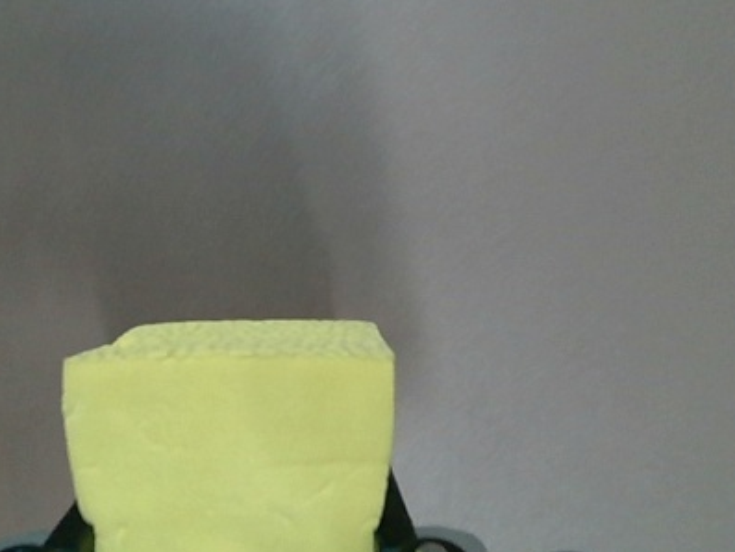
So how far away from us is the surface at (685, 386) in this picture (mm)?
=> 235mm
So how far away from us is the surface at (117, 476) in this picture (mm)?
=> 119mm
So how far away from us is the surface at (519, 163) in this picture (mm)?
=> 232mm
So how far away from us is the surface at (441, 130) in this picture (mm)?
=> 230mm
So how far away from us is the surface at (28, 108) in this picture (mm)?
=> 220mm
So how far away from us is the surface at (719, 545) in this picture (mm)?
=> 235mm
The surface at (441, 130) from the surface at (28, 108), distance (mm)?
=> 134mm
Find the depth of the surface at (600, 93). Measure in mm.
=> 234mm
